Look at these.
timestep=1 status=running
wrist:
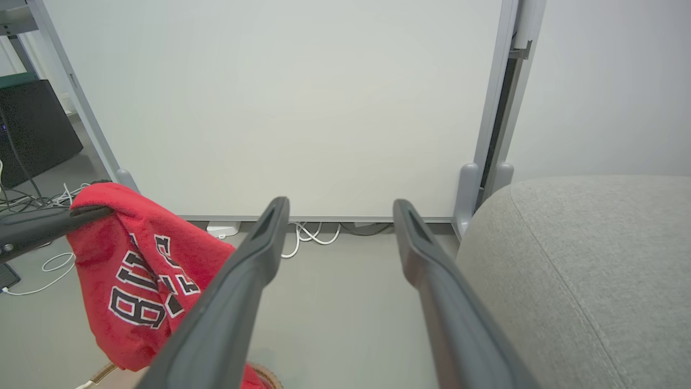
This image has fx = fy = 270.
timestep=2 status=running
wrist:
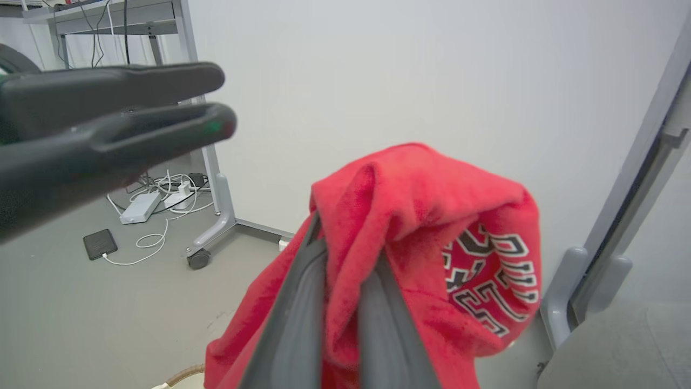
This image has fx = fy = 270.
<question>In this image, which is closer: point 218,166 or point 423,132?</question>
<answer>point 423,132</answer>
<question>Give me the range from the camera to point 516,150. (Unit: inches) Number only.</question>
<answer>20.1</answer>
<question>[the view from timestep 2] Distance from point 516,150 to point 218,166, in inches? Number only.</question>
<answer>32.1</answer>
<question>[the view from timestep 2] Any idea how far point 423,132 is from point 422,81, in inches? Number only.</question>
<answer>4.1</answer>
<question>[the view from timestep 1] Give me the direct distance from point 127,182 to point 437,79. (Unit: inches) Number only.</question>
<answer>35.0</answer>
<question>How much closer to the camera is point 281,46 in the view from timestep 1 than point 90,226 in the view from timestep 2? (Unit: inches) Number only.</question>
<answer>18.7</answer>
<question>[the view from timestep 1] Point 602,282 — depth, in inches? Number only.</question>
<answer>8.3</answer>
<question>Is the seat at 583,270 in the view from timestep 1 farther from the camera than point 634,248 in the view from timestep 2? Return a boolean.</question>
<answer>false</answer>
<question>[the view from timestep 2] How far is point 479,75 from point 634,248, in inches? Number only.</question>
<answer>18.6</answer>
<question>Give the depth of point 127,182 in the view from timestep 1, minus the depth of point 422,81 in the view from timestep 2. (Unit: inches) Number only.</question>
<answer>9.5</answer>
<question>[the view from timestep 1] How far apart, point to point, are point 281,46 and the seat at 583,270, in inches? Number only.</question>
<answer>23.5</answer>
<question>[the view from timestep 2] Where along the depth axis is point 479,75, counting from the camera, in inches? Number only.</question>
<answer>18.9</answer>
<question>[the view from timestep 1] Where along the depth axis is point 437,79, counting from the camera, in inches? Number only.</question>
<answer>21.6</answer>
